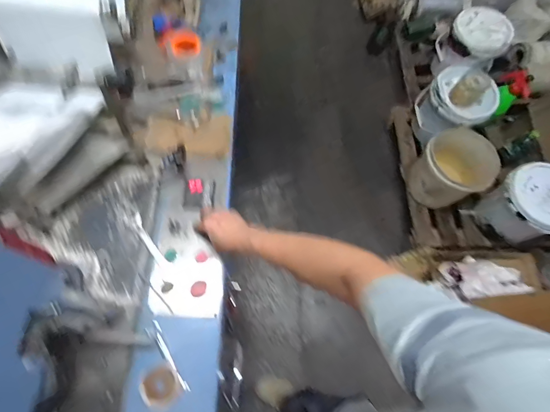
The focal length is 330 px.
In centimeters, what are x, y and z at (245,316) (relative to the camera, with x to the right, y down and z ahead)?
(-13.3, 48.1, 142.8)

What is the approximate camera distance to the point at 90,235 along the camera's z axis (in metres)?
0.696

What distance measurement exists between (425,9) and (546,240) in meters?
1.388

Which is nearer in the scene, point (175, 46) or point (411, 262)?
point (175, 46)

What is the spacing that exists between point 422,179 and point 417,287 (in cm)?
117.3

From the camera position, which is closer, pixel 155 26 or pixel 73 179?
pixel 73 179

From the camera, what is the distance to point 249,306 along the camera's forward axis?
1.448 meters

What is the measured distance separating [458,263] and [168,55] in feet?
4.579

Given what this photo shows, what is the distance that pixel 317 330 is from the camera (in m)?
1.446

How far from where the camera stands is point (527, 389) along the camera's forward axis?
8.69 inches

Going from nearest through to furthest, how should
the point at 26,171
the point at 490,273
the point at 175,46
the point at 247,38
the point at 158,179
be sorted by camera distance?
1. the point at 26,171
2. the point at 158,179
3. the point at 175,46
4. the point at 490,273
5. the point at 247,38

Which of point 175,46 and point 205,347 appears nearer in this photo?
point 205,347

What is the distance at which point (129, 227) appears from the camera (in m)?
0.702

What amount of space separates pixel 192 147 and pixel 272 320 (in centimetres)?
92.6

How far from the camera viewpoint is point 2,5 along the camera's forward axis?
0.629 m

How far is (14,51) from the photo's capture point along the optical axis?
0.664 m

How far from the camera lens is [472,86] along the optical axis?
143.5 centimetres

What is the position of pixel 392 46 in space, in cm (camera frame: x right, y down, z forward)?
(63.7, -87.9, 186.8)

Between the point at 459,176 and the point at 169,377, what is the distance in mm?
1482

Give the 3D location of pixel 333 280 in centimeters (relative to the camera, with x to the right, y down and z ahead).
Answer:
(8.2, 10.7, 48.4)

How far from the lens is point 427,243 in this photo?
1550mm

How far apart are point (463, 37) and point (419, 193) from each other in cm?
76.9

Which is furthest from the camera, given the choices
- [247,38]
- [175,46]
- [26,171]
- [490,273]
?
[247,38]
